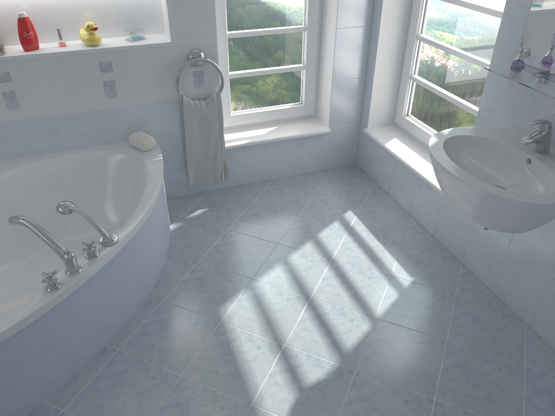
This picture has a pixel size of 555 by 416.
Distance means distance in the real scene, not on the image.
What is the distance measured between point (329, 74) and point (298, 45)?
0.28 meters

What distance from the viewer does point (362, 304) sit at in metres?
2.40

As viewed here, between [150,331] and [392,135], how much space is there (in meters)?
2.01

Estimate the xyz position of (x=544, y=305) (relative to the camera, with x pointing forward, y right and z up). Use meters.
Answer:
(2.17, 1.21, -0.44)

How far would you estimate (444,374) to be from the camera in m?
2.06

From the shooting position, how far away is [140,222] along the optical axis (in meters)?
2.22

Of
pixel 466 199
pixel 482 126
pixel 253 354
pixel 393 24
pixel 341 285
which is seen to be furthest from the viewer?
pixel 393 24

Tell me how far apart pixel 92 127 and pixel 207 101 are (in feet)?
2.22

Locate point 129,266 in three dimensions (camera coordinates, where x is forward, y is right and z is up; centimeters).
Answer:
(221, -68, -27)

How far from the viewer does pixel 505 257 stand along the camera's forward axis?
2351mm

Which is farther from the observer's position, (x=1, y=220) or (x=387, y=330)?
(x=1, y=220)

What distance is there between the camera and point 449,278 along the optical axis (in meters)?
2.57

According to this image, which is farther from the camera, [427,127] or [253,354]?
[427,127]

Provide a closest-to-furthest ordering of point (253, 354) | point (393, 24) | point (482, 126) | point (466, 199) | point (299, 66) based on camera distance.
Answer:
point (466, 199), point (253, 354), point (482, 126), point (393, 24), point (299, 66)

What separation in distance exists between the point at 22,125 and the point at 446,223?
2422mm

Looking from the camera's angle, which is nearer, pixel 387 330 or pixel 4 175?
pixel 387 330

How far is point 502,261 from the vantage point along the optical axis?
7.79 ft

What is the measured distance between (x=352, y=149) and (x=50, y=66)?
80.3 inches

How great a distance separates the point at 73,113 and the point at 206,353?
1.55 meters

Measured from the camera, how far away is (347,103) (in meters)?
3.31

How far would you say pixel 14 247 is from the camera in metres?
2.61

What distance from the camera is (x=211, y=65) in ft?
9.29

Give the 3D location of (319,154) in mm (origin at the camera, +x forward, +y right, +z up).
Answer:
(3451, 302, 387)
